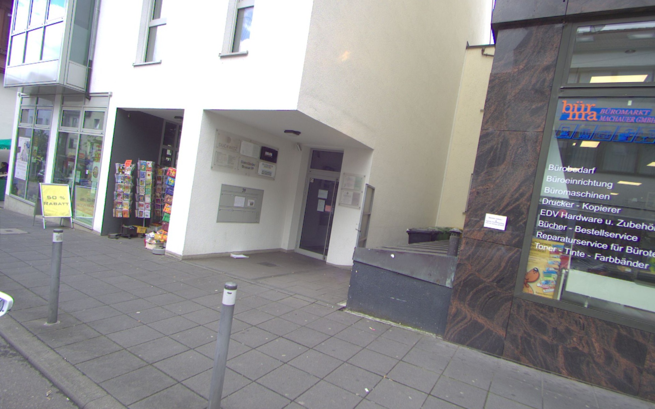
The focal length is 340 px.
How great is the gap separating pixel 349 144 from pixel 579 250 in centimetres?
523

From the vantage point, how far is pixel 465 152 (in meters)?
13.7

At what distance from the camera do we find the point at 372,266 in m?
4.56

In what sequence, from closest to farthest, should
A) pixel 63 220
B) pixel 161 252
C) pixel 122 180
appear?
pixel 161 252, pixel 122 180, pixel 63 220

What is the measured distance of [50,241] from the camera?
23.7 ft

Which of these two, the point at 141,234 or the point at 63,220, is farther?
the point at 63,220

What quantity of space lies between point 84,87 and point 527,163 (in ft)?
34.5

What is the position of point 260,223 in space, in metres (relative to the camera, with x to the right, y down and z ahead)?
(-1.72, 0.25, 8.46)

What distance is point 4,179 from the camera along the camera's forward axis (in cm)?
1426

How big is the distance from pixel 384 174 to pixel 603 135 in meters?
5.63

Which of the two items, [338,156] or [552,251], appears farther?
[338,156]

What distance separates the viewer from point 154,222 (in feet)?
31.7

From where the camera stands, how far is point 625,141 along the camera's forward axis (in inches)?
126

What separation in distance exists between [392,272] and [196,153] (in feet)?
14.8

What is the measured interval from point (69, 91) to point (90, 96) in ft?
4.09

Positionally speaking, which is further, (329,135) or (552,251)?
(329,135)

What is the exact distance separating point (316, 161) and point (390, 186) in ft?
7.39

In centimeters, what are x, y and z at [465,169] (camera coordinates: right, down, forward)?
(553, -172, 1365)

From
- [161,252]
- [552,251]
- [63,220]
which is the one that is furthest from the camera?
[63,220]

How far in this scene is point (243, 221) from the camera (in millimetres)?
7895

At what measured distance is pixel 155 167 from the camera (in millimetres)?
9006

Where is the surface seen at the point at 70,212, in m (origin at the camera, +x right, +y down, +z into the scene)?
(-7.05, -0.03, 9.16)

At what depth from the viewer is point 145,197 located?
28.4ft
